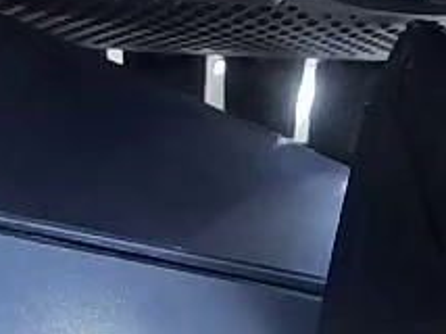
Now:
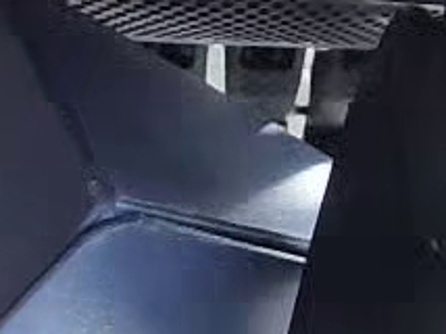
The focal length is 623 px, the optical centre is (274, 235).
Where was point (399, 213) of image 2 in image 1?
on the gripper
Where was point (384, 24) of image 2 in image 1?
on the gripper
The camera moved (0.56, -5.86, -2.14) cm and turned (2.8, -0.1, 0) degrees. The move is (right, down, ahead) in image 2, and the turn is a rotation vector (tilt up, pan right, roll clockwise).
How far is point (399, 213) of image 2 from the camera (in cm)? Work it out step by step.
In image 1: it moves with the camera, so can't triangulate
Depth by eye ≈ 4.7 cm
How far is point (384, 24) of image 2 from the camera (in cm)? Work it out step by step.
In image 1: it moves with the camera, so can't triangulate
Depth by eye ≈ 10.1 cm
